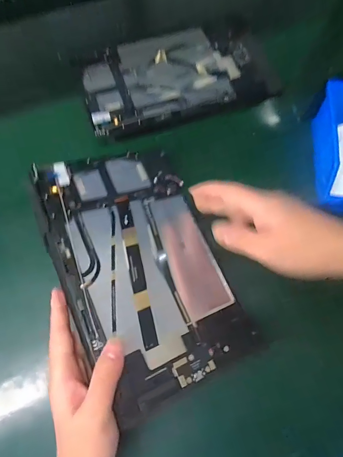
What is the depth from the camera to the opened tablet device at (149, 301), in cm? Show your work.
Edges: (33, 163), (142, 415)
Real span parallel to the image plane ≈ 26.6 cm
Apparent span = √((142 - 33)² + (415 - 163)²) = 275 px
Focal length ≈ 320 px
Distance from the camera = focal length × real span / apparent span = 320 × 26.6 / 275 = 31.0 cm
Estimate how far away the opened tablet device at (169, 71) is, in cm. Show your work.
Edges: (84, 100), (263, 55)
Real span parallel to the image plane ≈ 25.7 cm
Apparent span = √((263 - 84)² + (100 - 55)²) = 185 px
Distance from the camera = focal length × real span / apparent span = 320 × 25.7 / 185 = 44.5 cm
